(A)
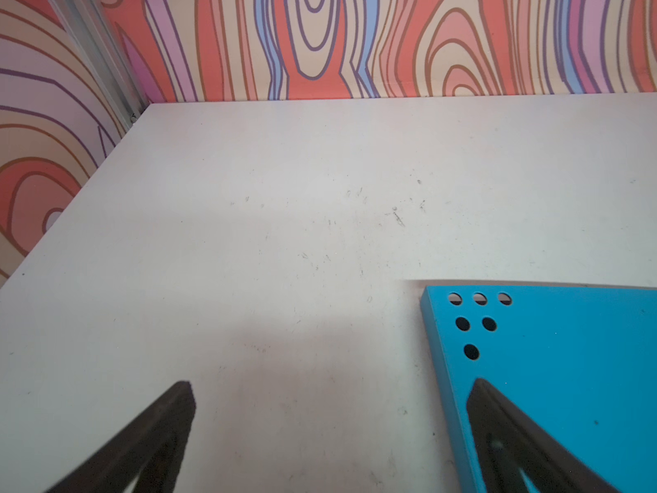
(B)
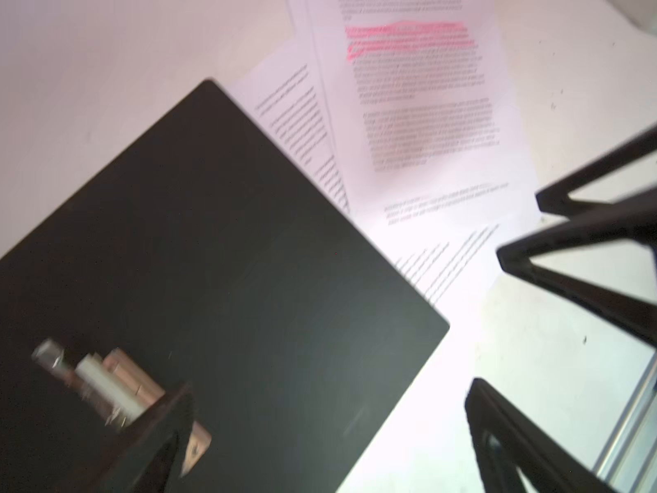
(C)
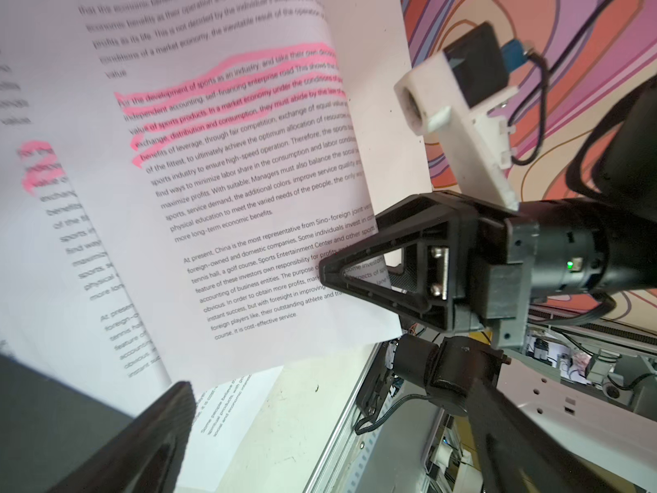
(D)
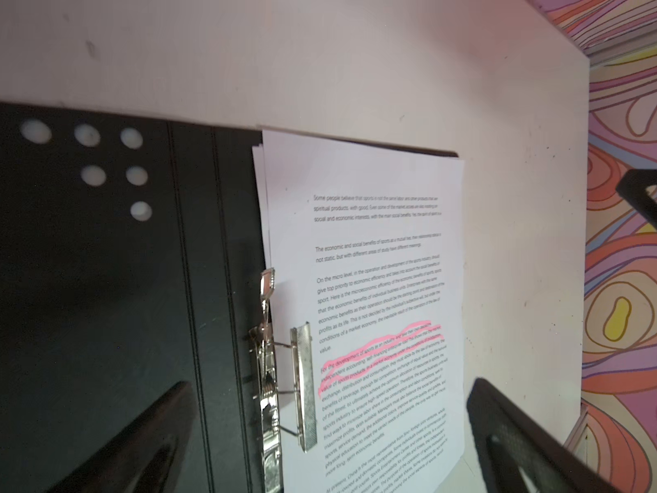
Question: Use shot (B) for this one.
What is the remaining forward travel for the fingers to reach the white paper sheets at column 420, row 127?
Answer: 23.4 cm

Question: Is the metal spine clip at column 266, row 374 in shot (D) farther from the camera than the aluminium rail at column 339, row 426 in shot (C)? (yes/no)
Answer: No

